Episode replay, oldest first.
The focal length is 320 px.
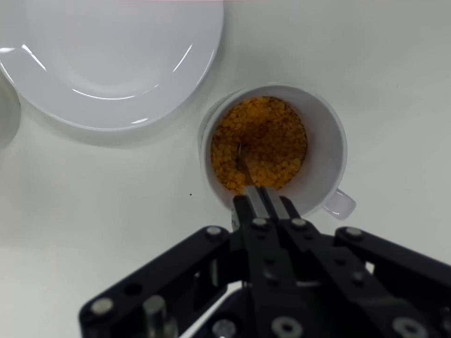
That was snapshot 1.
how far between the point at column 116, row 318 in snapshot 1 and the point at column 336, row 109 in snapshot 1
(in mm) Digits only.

268

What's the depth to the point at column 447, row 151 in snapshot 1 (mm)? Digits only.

315

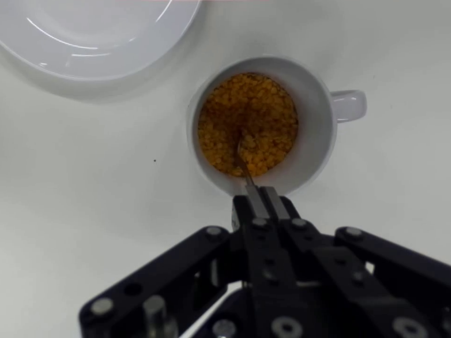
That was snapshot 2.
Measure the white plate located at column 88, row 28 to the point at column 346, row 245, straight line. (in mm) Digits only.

246

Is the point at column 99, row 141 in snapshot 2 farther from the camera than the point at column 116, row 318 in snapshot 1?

Yes.

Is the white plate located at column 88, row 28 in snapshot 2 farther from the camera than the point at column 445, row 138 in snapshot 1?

No.

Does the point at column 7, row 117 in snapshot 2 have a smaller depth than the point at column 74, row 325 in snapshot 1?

Yes.

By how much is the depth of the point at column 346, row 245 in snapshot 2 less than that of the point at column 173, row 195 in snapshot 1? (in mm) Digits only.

174

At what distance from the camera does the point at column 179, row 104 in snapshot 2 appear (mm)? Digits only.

276

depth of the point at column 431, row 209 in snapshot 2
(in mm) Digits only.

331

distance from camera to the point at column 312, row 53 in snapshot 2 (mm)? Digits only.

284

